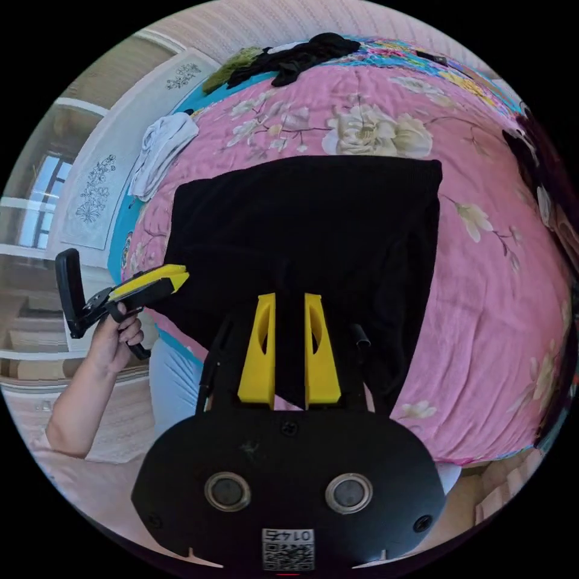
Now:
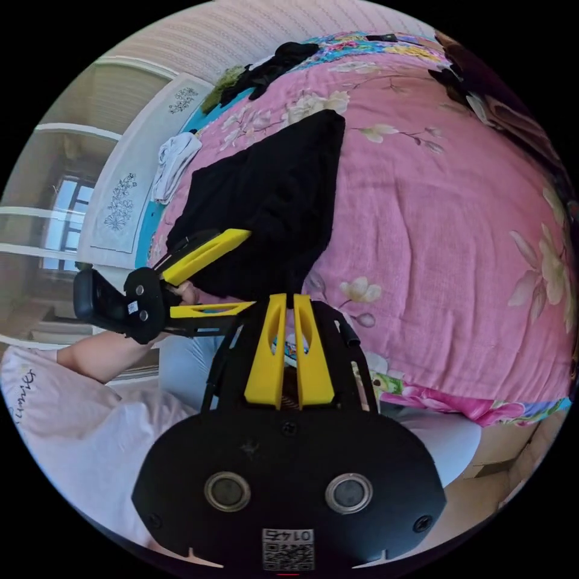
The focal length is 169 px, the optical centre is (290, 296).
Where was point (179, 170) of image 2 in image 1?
[166, 161]
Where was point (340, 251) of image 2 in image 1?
[412, 376]
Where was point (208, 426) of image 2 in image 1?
on the gripper
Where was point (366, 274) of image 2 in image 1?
[427, 399]
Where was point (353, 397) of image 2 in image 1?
on the gripper
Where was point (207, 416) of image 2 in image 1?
on the gripper
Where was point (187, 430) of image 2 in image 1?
on the gripper
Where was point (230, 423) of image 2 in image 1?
on the gripper
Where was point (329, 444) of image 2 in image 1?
on the gripper
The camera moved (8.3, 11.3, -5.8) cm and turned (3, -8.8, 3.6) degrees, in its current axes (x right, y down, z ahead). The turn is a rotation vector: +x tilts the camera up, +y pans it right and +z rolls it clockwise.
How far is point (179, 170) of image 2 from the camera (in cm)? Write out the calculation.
In image 1: (166, 161)
Lens distortion: too large to triangulate
Estimated depth ≈ 42.1 cm
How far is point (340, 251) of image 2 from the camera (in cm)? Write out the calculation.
In image 1: (412, 376)
Lens distortion: too large to triangulate
Estimated depth ≈ 15.4 cm
